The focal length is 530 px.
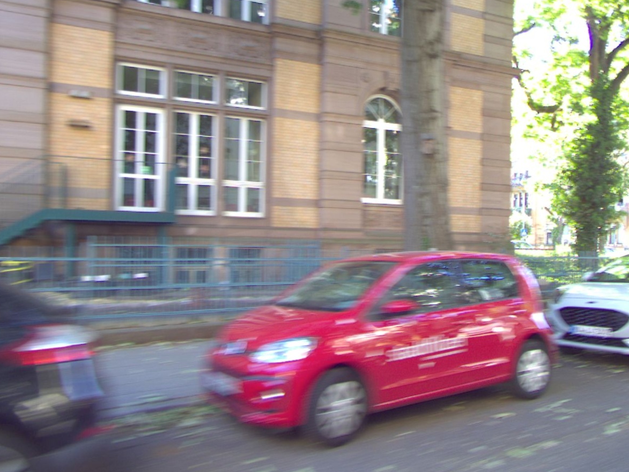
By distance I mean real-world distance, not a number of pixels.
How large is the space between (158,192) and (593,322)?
32.2ft

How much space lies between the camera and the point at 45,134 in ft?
38.0

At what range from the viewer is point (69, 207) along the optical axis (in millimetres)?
10448

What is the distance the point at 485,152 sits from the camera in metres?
16.4

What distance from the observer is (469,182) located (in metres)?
16.2

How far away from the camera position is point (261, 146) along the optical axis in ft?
45.7

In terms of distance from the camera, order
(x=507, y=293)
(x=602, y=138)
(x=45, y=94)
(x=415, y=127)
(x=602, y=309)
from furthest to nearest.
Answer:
(x=602, y=138) → (x=45, y=94) → (x=415, y=127) → (x=602, y=309) → (x=507, y=293)

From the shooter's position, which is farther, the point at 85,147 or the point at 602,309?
the point at 85,147

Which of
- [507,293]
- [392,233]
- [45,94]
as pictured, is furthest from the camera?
[392,233]

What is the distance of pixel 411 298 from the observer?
177 inches

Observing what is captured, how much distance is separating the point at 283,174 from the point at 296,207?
0.89 m

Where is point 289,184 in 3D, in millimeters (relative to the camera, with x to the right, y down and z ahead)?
(-651, -1293, 13888)

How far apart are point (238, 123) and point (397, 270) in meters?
13.1

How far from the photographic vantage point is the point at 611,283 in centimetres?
728

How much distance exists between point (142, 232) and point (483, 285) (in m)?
9.14

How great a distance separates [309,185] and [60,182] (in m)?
6.04

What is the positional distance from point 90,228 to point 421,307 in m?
9.48

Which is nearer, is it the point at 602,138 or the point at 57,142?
the point at 57,142

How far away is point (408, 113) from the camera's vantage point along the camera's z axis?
1006 cm

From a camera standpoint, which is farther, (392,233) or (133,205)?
(392,233)

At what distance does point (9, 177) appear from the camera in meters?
11.1

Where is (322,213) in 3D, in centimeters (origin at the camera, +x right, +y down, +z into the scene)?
(21, -58, 1402)

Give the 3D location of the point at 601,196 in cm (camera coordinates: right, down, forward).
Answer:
(948, -125, 1748)
